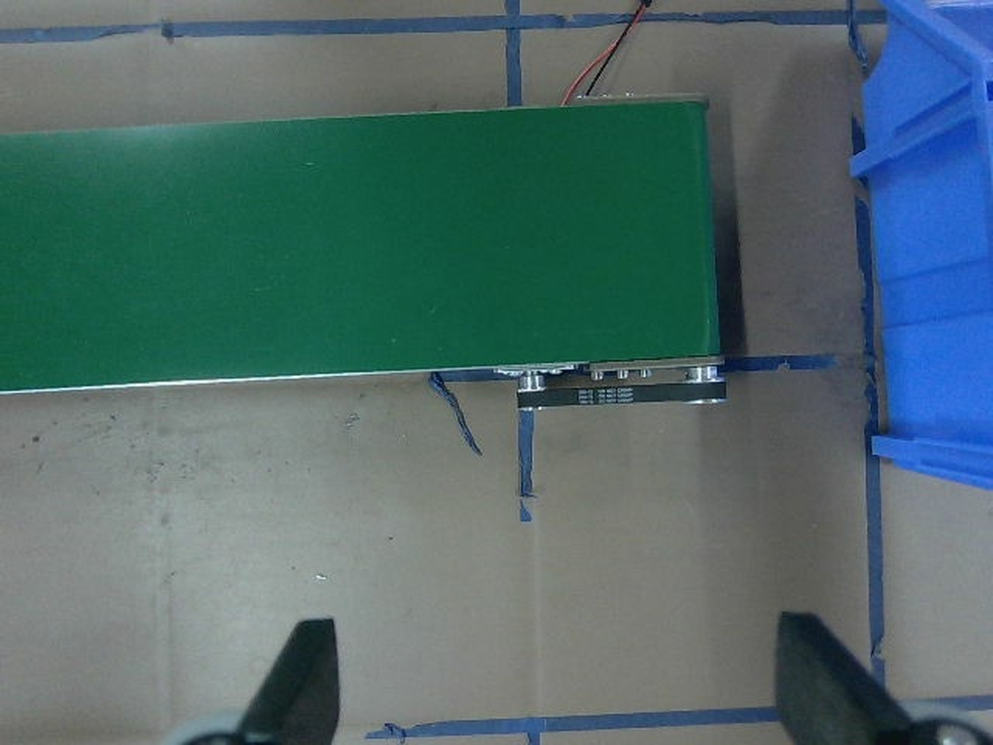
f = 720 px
Q1. distance left right from fingers to the blue plastic bin at pixel x=925, y=159, in centimeters? Reply in plain English.
A1. Around 23.8 cm right.

Q2. what's the forward distance to the blue plastic bin at pixel x=925, y=159 from the fingertips along the gripper's pointing direction
(in centimeters) Reply in plain English.
A2. Looks like 28.2 cm.

Q3. Looking through the wrist camera, do I go up or down to face the blue plastic bin at pixel x=925, y=159 head-on? Reply in plain English.
A3. Needs to go up.

